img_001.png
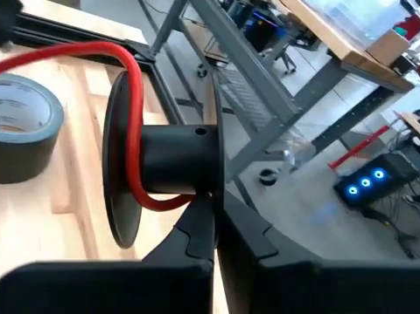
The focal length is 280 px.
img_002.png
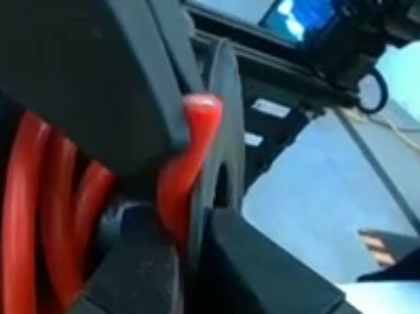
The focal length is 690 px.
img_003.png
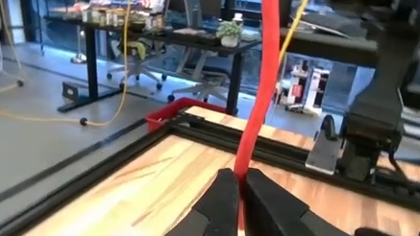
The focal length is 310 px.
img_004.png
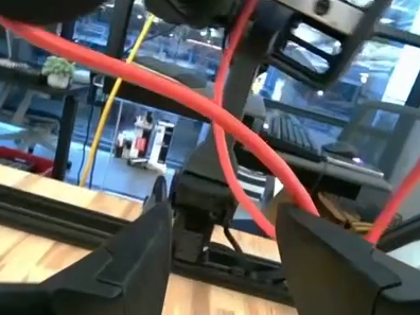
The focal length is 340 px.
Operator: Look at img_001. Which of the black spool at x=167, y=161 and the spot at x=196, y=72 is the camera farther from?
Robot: That's the spot at x=196, y=72.
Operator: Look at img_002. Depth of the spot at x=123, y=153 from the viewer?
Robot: Estimated at 0.09 meters.
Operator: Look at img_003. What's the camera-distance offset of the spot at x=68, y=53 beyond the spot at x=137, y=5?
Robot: Something like 1.84 meters.
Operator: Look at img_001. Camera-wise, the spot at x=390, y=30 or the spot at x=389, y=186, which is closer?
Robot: I'd say the spot at x=390, y=30.
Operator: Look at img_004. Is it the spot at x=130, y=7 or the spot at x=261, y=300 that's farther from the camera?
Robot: It's the spot at x=130, y=7.
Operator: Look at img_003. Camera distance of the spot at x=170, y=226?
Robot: Its depth is about 0.41 meters.
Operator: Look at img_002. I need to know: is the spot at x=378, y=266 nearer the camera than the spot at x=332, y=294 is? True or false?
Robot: false
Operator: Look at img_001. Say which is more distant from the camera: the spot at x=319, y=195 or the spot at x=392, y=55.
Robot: I think the spot at x=319, y=195.
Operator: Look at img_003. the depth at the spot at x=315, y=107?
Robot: I'd estimate 3.15 meters.
